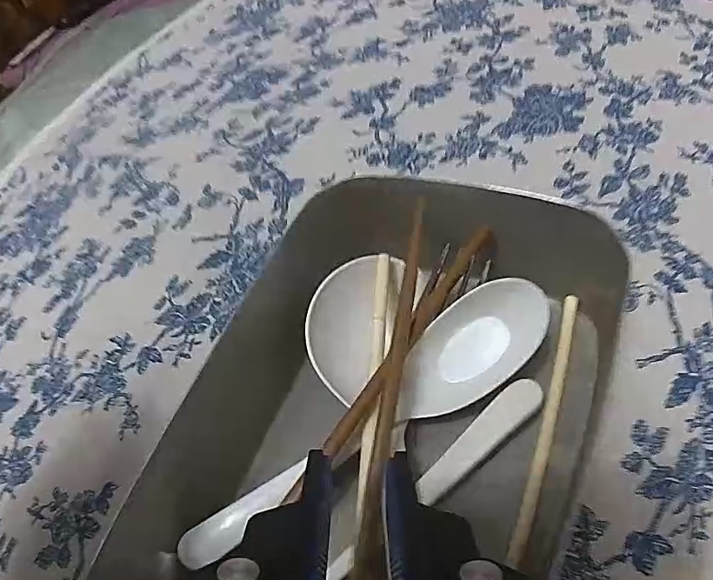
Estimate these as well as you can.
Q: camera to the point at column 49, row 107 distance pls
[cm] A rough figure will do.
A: Looks like 54 cm.
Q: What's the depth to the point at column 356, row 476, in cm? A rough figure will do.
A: Maybe 18 cm.
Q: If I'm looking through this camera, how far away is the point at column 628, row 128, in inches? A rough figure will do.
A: Close to 11 in.
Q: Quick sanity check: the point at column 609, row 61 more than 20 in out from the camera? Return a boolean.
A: false
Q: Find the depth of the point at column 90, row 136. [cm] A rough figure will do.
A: I'd estimate 44 cm.
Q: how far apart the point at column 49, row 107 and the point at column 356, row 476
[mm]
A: That's roughly 591 mm.
